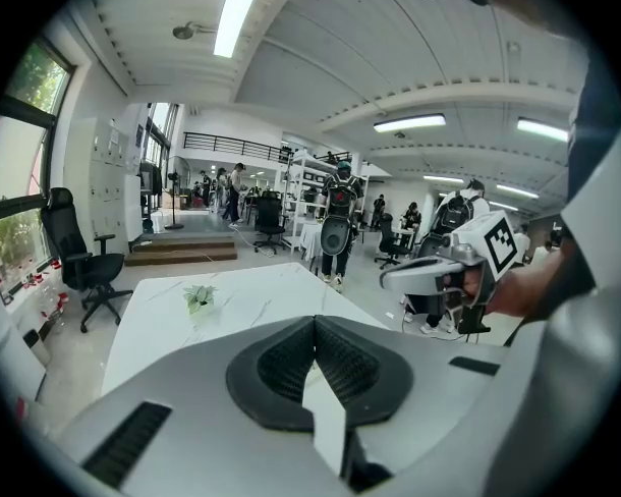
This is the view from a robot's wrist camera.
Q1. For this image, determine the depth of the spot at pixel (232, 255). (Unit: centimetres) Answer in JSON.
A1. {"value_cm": 236.4}

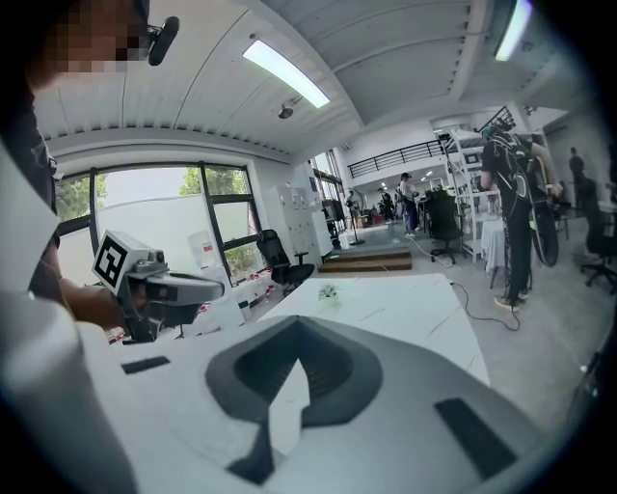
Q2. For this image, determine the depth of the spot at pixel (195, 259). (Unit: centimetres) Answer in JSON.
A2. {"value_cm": 150.8}

